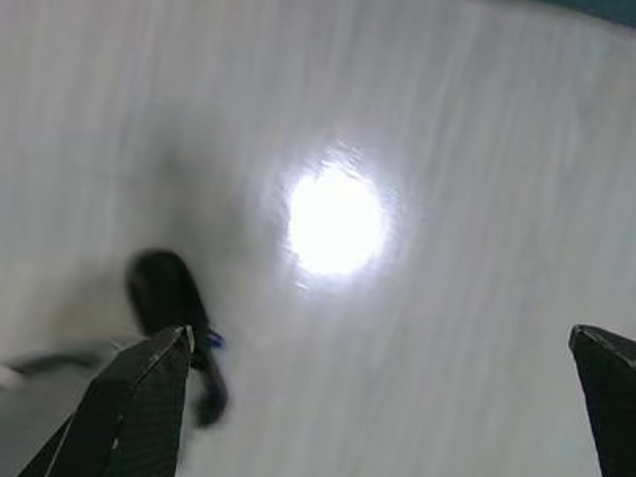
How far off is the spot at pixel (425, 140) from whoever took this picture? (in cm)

64.2 cm

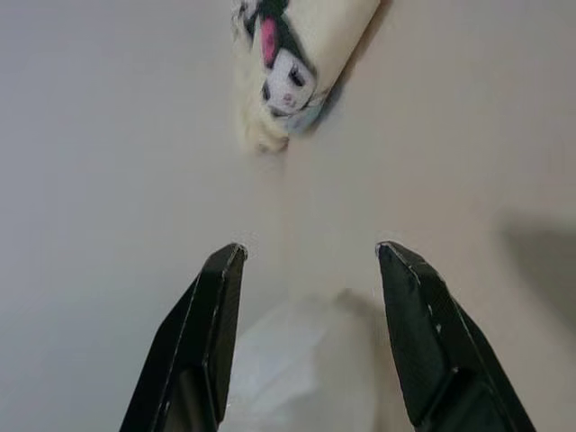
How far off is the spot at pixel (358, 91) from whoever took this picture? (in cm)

35.7 cm

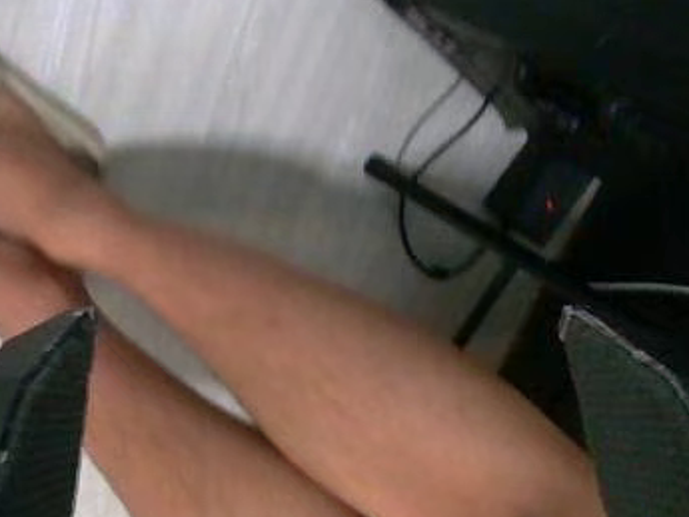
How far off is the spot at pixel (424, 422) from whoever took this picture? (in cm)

43.7 cm

